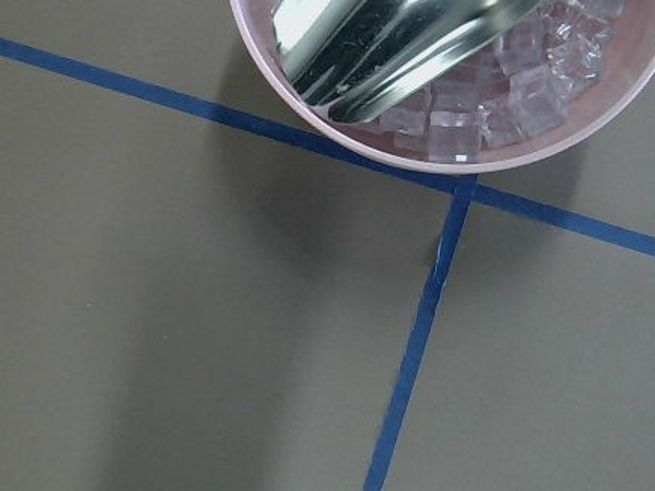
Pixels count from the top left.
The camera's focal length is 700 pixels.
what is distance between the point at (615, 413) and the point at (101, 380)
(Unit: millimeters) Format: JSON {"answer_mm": 280}
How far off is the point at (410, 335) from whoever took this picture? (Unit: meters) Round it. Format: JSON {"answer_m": 0.38}
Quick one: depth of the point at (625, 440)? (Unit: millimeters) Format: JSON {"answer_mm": 377}
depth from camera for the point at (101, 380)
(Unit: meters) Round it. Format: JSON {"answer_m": 0.38}
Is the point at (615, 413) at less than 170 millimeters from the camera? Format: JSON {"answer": false}
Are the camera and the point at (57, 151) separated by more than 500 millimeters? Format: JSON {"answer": false}
